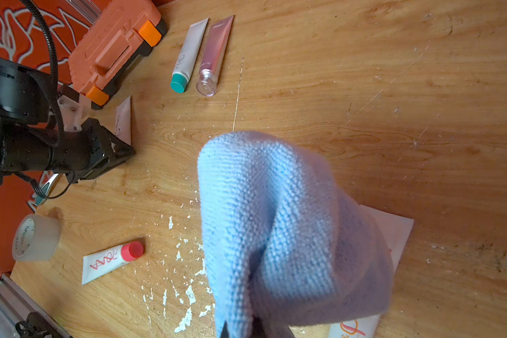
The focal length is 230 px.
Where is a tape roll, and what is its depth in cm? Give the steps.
Pixel: (36, 238)
Edge pixels: (15, 235), (58, 244)
Size in pixels = sqrt((58 - 15)**2 + (244 - 235)**2) = 44 px
Real size ~ 9.9 cm
Distance = focal length * real size / size in pixels = 230 * 9.9 / 44 = 51.8 cm
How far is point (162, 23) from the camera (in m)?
0.51
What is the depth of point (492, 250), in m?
0.20
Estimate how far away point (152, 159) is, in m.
0.44
